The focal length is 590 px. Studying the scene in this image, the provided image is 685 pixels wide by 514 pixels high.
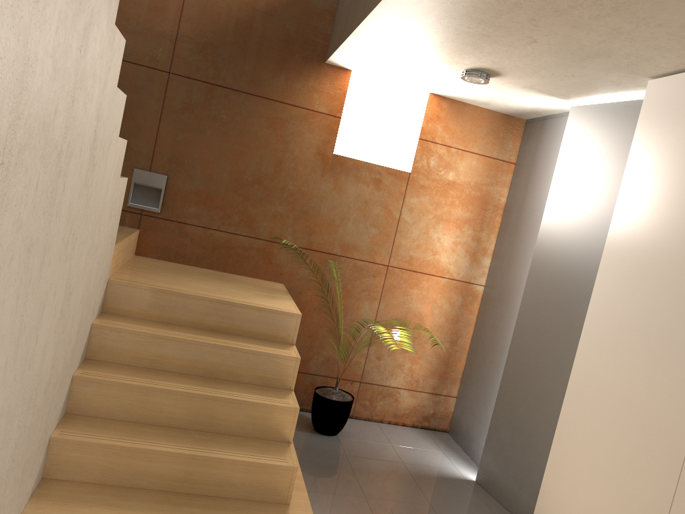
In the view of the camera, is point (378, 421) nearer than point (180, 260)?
No

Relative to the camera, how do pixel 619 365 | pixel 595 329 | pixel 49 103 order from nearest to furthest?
1. pixel 49 103
2. pixel 619 365
3. pixel 595 329

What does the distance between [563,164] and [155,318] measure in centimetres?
259

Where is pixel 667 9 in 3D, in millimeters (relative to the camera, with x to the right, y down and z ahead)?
(1181, -899, 2158)

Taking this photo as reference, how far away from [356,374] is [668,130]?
271 centimetres

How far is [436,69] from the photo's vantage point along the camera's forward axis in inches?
146

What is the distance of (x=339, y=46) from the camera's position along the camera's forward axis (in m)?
3.68

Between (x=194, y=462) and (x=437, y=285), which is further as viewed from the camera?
(x=437, y=285)

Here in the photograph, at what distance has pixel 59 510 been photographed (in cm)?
225

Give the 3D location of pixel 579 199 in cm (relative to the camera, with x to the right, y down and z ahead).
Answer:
(140, -34, 351)

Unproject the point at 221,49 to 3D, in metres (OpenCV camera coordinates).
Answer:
(-0.82, -1.41, 4.03)

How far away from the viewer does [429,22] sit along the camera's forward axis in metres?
2.87

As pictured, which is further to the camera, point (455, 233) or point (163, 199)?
point (455, 233)

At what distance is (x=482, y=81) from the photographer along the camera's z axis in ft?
11.8

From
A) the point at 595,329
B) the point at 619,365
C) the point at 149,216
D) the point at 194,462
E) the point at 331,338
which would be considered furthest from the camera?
the point at 331,338

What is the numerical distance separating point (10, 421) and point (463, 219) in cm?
346

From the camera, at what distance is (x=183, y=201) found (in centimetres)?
410

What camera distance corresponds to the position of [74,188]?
1.97 metres

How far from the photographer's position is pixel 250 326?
3299 millimetres

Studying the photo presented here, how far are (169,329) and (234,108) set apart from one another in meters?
1.73

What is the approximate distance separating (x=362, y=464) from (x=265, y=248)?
5.29 feet

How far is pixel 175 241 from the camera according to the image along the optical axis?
13.5ft

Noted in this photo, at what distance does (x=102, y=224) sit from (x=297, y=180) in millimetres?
1828
